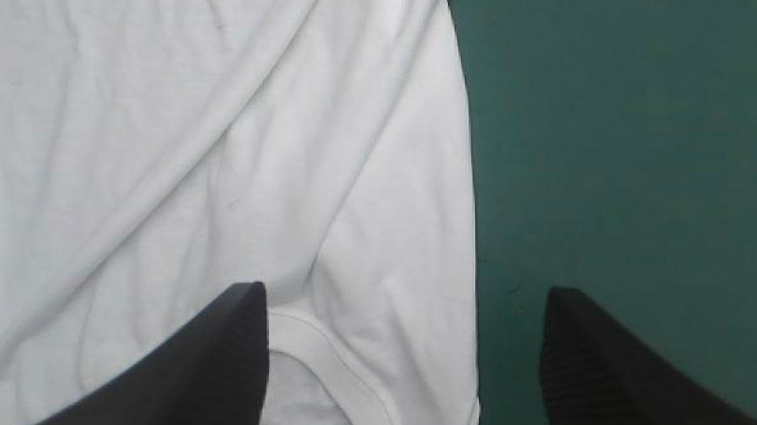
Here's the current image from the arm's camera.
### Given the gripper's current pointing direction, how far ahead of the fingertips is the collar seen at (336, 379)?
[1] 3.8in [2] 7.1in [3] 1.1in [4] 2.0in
[2] 7.1in

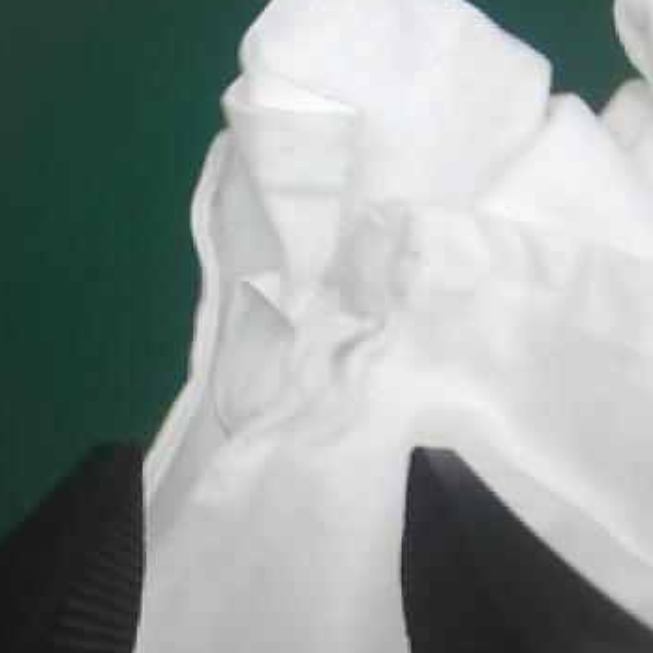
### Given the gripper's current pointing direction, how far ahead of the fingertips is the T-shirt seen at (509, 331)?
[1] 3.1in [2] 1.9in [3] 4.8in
[3] 4.8in

